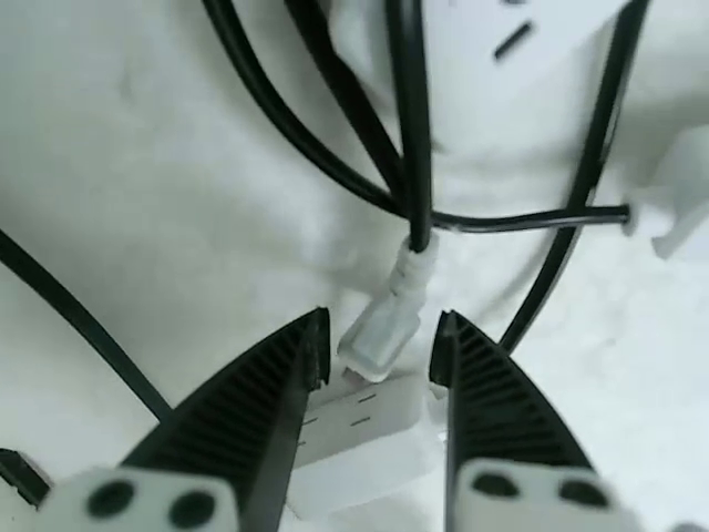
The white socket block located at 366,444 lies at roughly 0.137 metres from the camera.
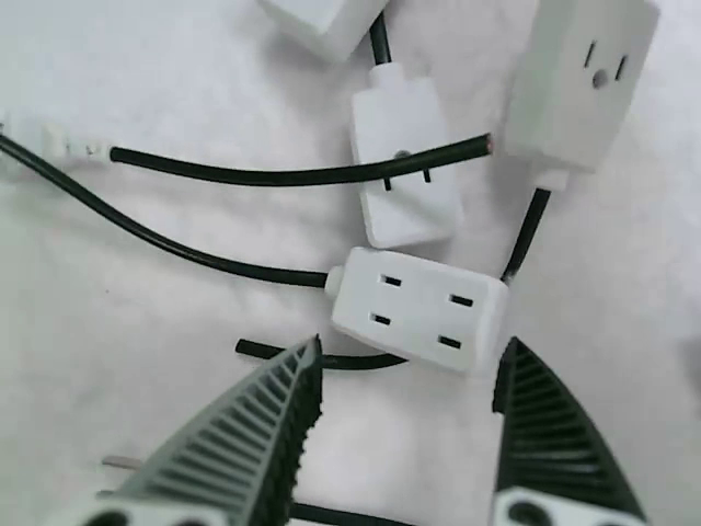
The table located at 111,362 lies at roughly 0.164 metres from the camera.
